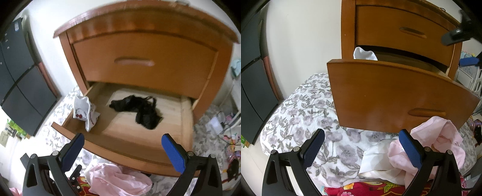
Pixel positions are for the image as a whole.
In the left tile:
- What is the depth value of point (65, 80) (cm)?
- 106.7 centimetres
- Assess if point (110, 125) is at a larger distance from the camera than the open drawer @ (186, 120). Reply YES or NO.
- YES
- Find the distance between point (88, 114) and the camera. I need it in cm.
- 26.3 centimetres
